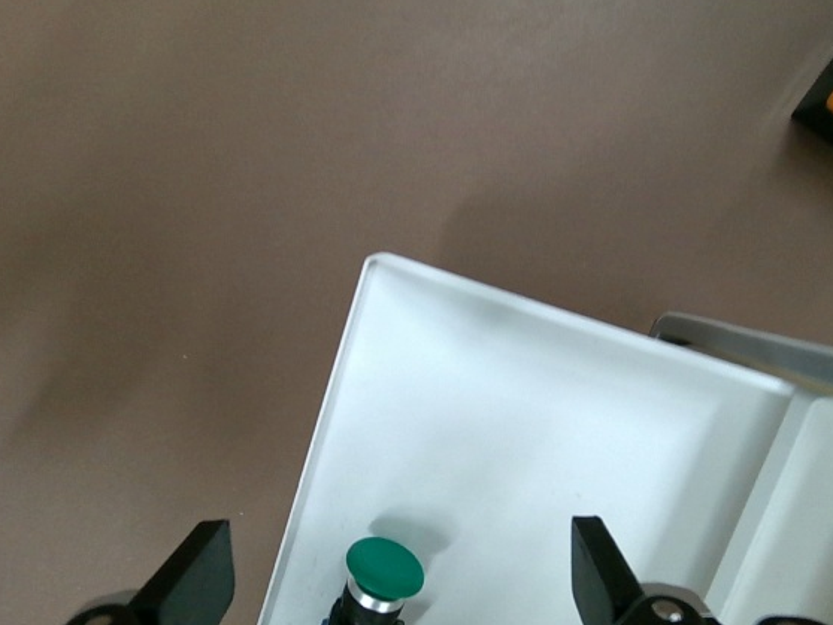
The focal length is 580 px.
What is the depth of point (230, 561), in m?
0.149
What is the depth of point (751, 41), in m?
0.334
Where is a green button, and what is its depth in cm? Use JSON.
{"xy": [384, 569], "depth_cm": 26.7}
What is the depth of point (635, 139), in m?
0.344
